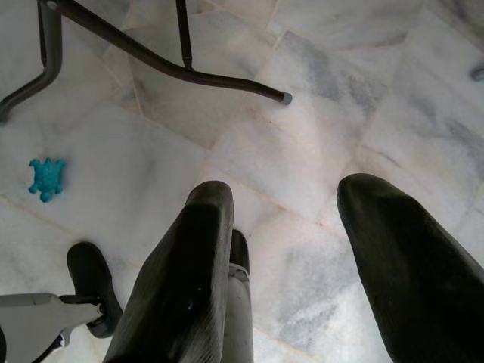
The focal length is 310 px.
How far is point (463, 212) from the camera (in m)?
0.68
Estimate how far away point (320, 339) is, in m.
0.63
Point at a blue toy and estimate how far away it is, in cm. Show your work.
Location: (48, 179)
Endpoints: (46, 202), (47, 158)
Apparent size = √((47 − 46)² + (202 − 158)²) = 44 px
True size ≈ 9.2 cm
Depth = focal length × true size / apparent size = 310 × 9.2 / 44 = 64.8 cm
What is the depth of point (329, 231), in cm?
65.6
